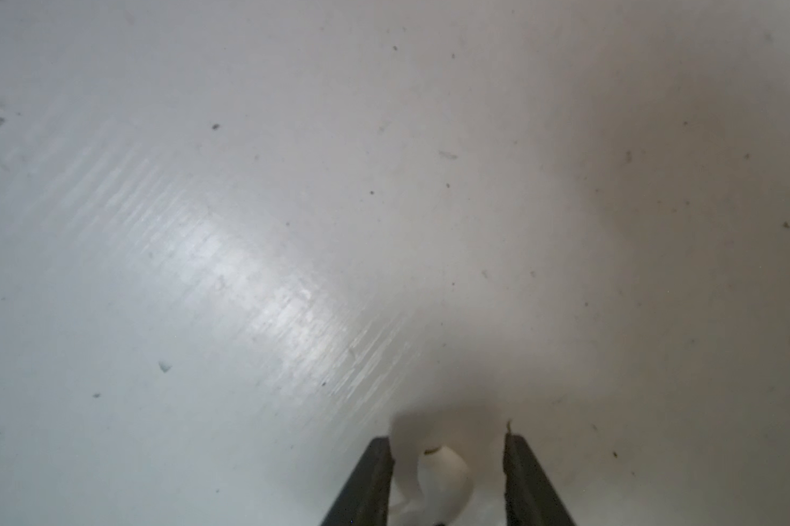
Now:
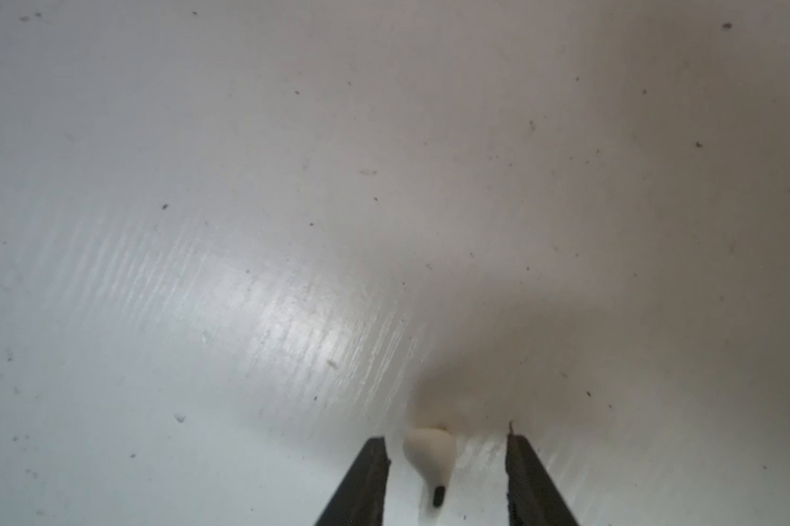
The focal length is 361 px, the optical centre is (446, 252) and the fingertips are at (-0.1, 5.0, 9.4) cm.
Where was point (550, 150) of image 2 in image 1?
[639, 187]
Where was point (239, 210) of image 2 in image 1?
[297, 154]
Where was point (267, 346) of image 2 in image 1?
[286, 312]
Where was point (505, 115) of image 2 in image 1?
[603, 137]
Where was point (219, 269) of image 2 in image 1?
[256, 212]
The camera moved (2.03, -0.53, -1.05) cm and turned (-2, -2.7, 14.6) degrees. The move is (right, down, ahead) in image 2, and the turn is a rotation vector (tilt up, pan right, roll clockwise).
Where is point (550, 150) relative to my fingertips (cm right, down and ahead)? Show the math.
In image 1: (639, 187)
Lens distortion: small
With the camera's turn undone = (639, 187) rotated by (2, 2.7, -14.6) degrees = (638, 122)
Parallax in x = 638 − 550 = 88 px
Pixels from centre = 638 − 446 = 192 px
Depth = (focal length × move right − pixels from centre × move ahead) / parallax = (361 × 2.03 − 192 × (-1.05)) / 88 = (732.83 − (-201.6)) / 88 = 934.43 / 88 = 10.6 cm
Right of the camera ≈ 3.1 cm
Down from the camera ≈ -2.8 cm
Offset = (right, down, depth) − fingertips = (3.1, -2.8, 10.6) − (-0.1, 5.0, 9.4) = (3.2, -7.8, 1.2) cm
Would the fingertips close on that exact spot? no
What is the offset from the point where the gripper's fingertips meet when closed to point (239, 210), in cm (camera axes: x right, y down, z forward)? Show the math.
In image 1: (297, 154)
Lens distortion: small
With the camera's turn undone = (297, 154) rotated by (2, 2.7, -14.6) degrees = (294, 181)
Parallax in x = 294 − 239 = 55 px
Pixels from centre = 294 − 446 = -152 px
Depth = (focal length × move right − pixels from centre × move ahead) / parallax = (361 × 2.03 − (-152) × (-1.05)) / 55 = (732.83 − 159.6) / 55 = 573.23 / 55 = 10.4 cm
Right of the camera = (x − centre x) × depth / focal length = (239 − 446) × 10.4 / 361 = -6.0 cm
Down from the camera = (y − centre y) × depth / focal length = (210 − 252) × 10.4 / 361 = -1.2 cm
Offset = (right, down, depth) − fingertips = (-6.0, -1.2, 10.4) − (-0.1, 5.0, 9.4) = (-5.9, -6.2, 1.0) cm
Would the fingertips close on that exact spot? no
